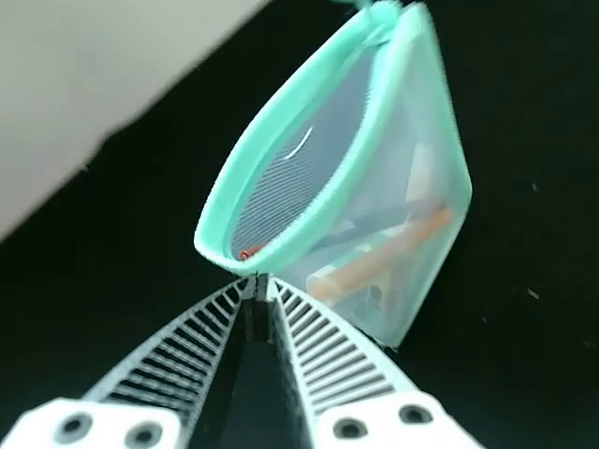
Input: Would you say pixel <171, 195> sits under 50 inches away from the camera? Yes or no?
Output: Yes
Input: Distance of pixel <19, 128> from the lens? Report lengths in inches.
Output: Approximately 19.4 inches
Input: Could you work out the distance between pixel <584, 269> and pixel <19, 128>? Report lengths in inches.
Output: Approximately 22.7 inches
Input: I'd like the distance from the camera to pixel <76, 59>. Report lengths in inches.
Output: Approximately 18.5 inches
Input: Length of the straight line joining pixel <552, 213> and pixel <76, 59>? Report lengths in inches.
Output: Approximately 19.5 inches
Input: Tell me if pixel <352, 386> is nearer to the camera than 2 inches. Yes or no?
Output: No
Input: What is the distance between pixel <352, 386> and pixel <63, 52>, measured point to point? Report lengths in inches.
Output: Approximately 19.9 inches
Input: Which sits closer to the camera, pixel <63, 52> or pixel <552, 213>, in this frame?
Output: Pixel <552, 213>
